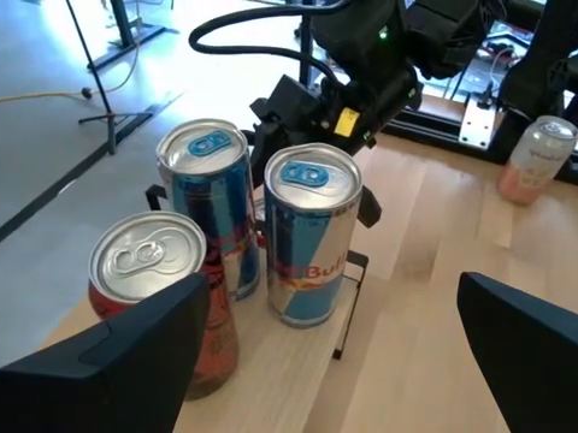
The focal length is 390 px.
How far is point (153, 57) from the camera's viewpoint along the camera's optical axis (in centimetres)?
277.2

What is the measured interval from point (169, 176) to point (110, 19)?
352.8cm

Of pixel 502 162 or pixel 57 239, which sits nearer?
pixel 502 162

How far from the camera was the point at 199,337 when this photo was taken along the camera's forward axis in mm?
98

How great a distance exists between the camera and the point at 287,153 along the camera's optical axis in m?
0.218

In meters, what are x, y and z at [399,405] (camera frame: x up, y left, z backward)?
(-0.195, -0.113, -0.396)

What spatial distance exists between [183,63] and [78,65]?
0.699 metres

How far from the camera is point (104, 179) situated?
1886 mm

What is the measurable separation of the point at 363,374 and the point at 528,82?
48.1 cm

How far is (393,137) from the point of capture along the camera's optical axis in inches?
27.95

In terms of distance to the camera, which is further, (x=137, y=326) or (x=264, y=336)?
(x=264, y=336)

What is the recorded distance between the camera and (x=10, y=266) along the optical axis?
1522 mm

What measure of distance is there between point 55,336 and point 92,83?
2642 millimetres

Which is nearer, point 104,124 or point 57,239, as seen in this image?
point 57,239

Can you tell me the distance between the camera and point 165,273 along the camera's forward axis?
17.8cm

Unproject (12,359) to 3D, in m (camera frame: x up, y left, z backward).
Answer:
(-0.464, 0.899, -1.259)

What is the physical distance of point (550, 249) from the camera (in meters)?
0.539
